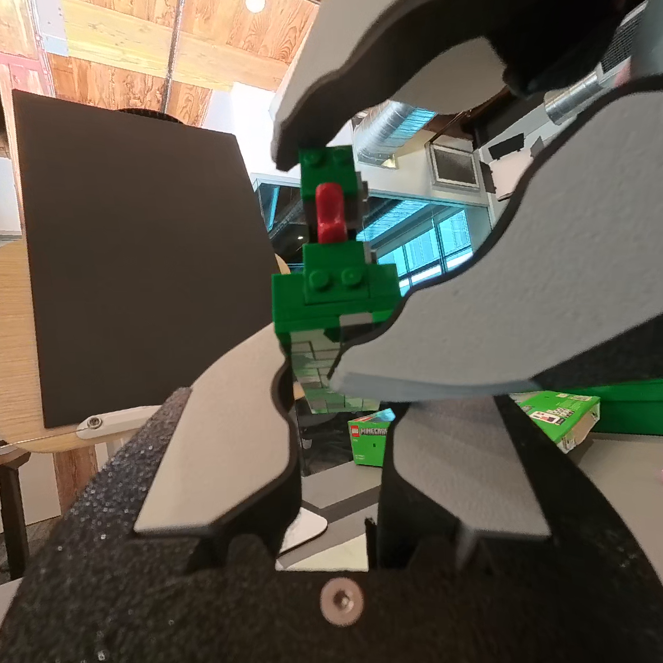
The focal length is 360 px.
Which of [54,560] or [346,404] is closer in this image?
[54,560]

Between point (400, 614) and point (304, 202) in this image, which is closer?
point (400, 614)

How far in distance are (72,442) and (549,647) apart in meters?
0.406

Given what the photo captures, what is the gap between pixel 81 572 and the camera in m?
0.055

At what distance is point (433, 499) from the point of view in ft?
0.214

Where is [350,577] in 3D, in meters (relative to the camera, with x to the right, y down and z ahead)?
(0.003, 0.036, 0.051)

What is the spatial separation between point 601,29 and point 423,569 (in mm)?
111

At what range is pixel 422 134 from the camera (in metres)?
3.981

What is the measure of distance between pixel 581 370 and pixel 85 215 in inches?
20.90

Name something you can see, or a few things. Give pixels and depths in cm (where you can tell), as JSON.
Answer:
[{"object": "grey table", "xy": [655, 549]}, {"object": "black panel", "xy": [130, 262], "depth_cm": 44.2}]

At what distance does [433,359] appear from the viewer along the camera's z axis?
0.068m

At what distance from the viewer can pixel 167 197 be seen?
51.0 cm

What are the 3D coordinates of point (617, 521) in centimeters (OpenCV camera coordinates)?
(5.0, 3.4, 6.1)

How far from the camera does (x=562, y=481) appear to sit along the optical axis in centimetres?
6.9

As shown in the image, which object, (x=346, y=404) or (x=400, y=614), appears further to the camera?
(x=346, y=404)

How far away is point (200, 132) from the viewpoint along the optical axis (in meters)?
0.596

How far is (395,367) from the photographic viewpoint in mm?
74

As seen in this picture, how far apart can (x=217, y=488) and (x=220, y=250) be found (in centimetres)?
48.1
